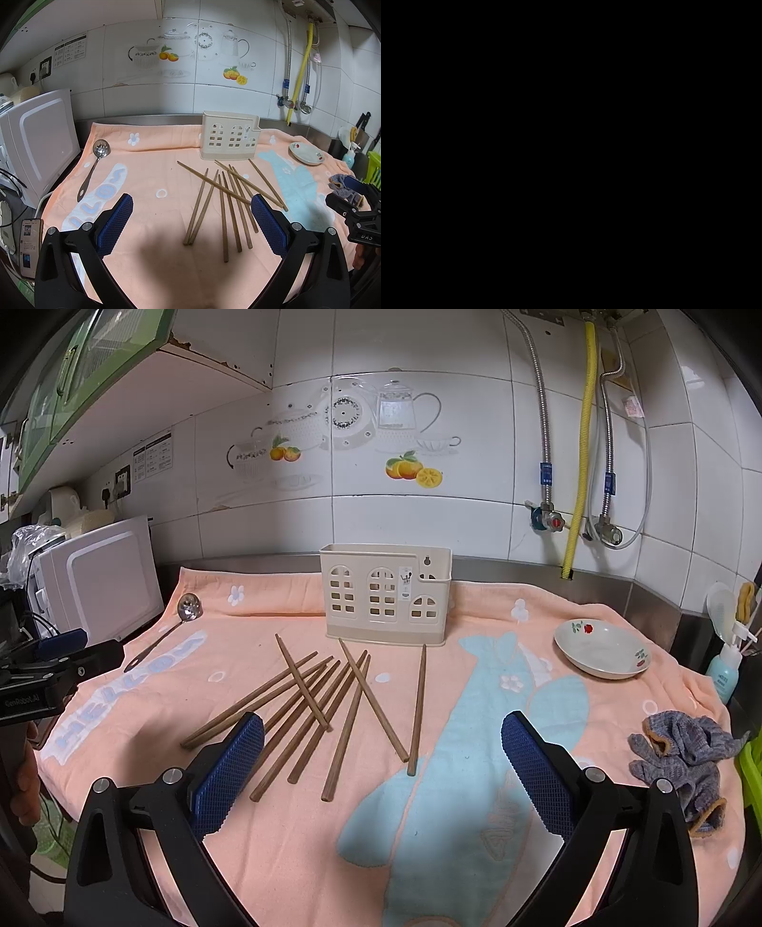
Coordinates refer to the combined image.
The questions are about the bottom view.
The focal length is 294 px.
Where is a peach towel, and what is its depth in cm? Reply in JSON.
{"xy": [267, 842], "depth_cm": 17.3}
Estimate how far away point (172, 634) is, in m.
0.49
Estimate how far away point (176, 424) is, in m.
0.43
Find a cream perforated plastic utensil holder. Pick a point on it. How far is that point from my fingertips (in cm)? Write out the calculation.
Where the fingertips would meet: pixel (382, 713), depth ≈ 12.9 cm
Cream perforated plastic utensil holder: pixel (384, 595), depth ≈ 42.3 cm
Forward = object depth - fingertip depth = 42.3 - 12.9 = 29.4 cm
Right of the fingertips ≈ 0.6 cm
Down from the fingertips ≈ -9.1 cm
Total distance = √(forward² + right² + down²) = √(29.4² + 0.6² + (-9.1)²) = 30.8 cm
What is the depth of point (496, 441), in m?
0.41
